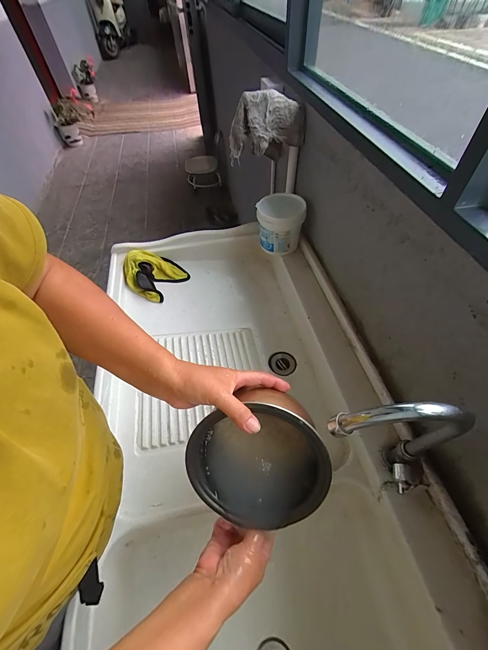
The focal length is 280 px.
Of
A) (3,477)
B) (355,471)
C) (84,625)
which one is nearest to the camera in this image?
(3,477)

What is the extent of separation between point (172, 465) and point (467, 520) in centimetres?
46.4

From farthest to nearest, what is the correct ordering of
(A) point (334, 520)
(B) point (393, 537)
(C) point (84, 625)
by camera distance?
(A) point (334, 520), (B) point (393, 537), (C) point (84, 625)

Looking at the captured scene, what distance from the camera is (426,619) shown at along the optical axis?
457mm

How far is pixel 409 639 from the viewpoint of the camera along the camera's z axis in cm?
45.8

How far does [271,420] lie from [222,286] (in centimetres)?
52.0

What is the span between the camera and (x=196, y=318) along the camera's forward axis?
2.486 ft

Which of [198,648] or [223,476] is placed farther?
[223,476]

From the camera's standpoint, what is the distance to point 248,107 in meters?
0.64

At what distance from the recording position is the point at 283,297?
0.81 m

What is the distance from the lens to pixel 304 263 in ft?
2.55

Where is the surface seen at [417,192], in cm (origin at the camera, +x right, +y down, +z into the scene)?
(23.1, -17.5, 37.6)

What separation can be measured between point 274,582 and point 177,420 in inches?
14.24

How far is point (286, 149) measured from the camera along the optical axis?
73.1 cm

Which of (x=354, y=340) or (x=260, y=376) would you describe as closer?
(x=260, y=376)

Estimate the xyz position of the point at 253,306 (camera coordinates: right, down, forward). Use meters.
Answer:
(0.028, -0.054, 0.815)

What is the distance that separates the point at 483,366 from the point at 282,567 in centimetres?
52.3

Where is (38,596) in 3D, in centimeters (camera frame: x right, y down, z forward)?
(-17.9, 23.6, 24.7)

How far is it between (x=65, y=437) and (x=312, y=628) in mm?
587

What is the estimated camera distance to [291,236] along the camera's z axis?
74.9 centimetres

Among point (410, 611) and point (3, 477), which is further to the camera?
point (410, 611)

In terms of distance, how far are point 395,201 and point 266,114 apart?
1.372 feet

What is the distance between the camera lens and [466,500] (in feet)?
1.29
